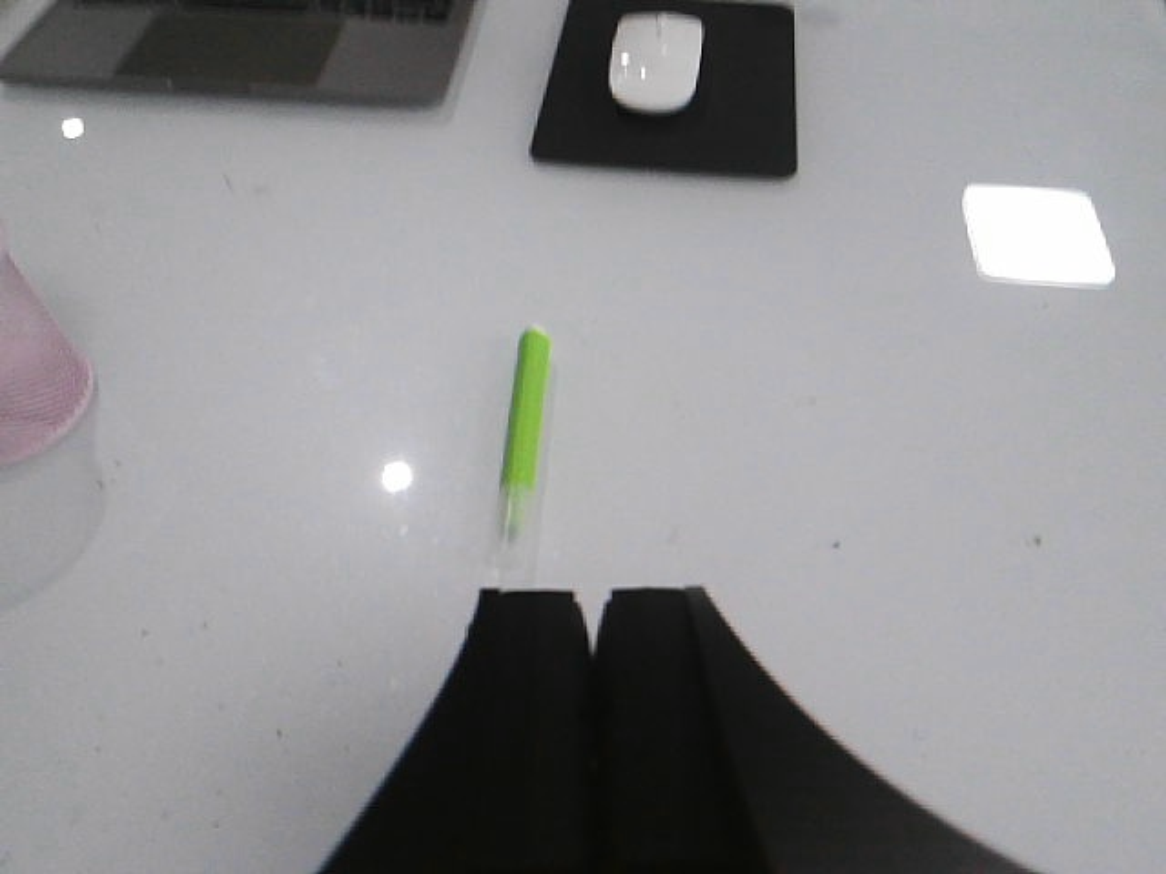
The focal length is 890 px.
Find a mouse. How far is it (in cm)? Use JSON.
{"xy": [653, 71], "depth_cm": 56.3}
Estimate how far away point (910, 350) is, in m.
0.46
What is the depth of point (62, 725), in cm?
35.2
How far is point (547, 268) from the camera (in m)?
0.49
